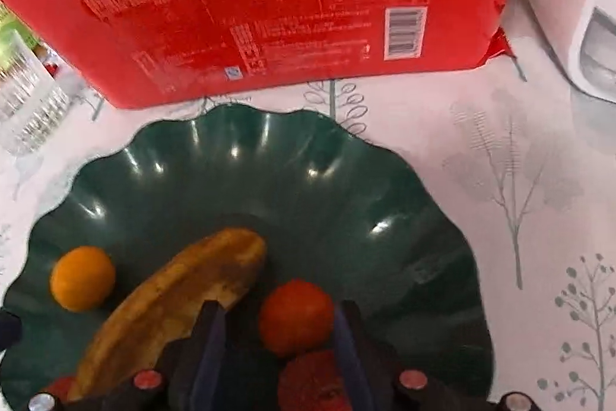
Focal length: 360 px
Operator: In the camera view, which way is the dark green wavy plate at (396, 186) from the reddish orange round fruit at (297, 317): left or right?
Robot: right
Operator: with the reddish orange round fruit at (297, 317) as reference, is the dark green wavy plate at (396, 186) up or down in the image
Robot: up
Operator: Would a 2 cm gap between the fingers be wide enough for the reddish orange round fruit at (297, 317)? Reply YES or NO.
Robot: NO
